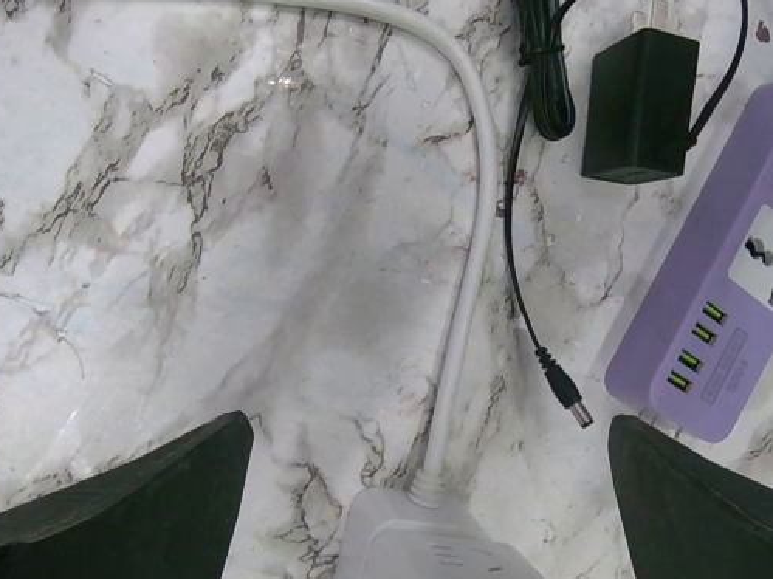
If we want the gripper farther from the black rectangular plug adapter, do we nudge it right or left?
left

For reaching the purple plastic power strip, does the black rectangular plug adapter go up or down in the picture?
down

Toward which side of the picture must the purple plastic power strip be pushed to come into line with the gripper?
left

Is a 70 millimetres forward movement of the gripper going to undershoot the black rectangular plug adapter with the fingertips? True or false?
true

